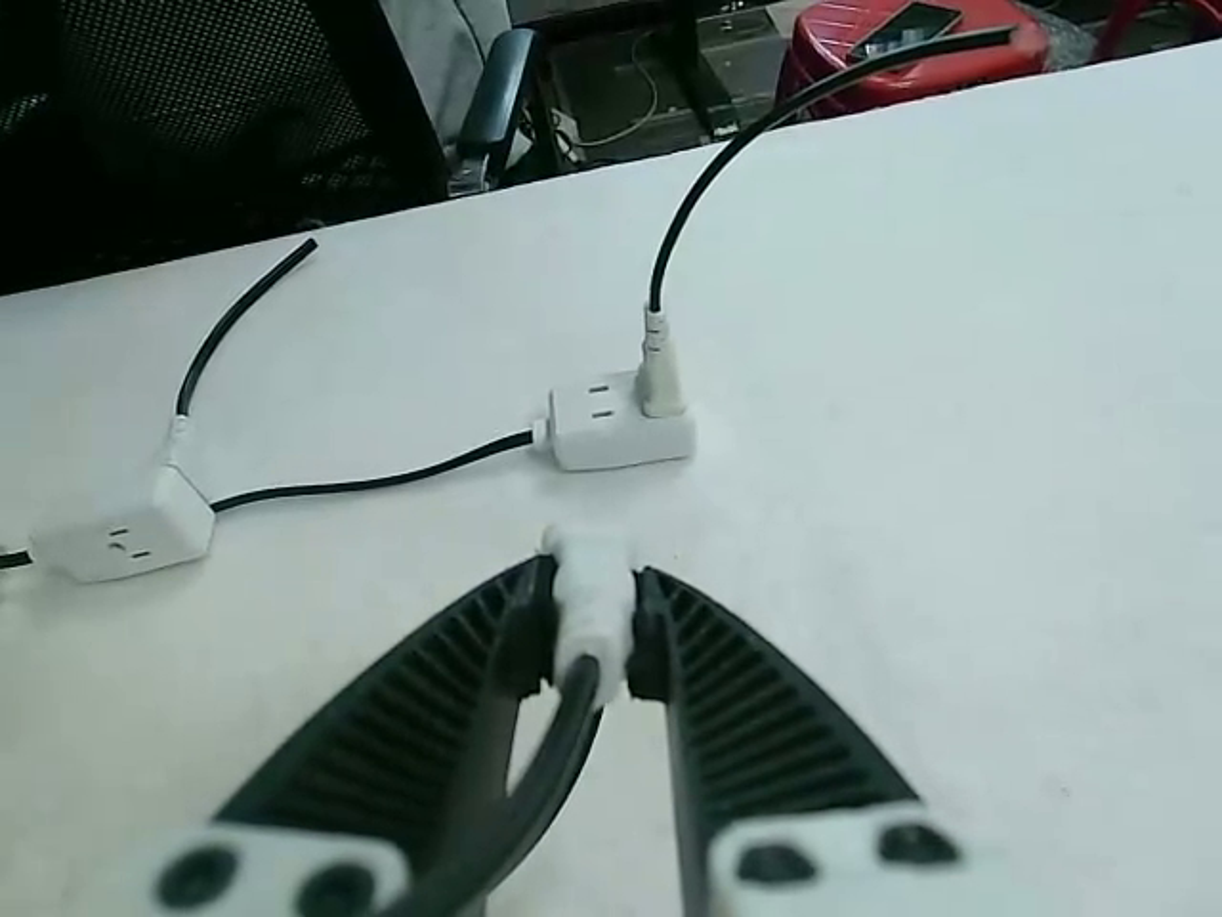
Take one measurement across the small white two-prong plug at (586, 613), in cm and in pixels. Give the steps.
Actual span ≈ 1.1 cm
Edge pixels: (558, 616), (635, 610)
Span in pixels = √((635 − 558)² + (616 − 610)²) = 77 px
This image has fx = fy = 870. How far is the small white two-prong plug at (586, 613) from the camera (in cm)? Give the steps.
Distance from the camera = focal length × actual span ÷ span in pixels = 870 × 1.1 ÷ 77 = 12.4 cm
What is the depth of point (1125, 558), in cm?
25.2
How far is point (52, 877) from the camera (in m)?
0.239
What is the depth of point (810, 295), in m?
0.335
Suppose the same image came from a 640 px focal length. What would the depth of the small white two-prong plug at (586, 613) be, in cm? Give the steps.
Distance from the camera = focal length × actual span ÷ span in pixels = 640 × 1.1 ÷ 77 = 9.1 cm
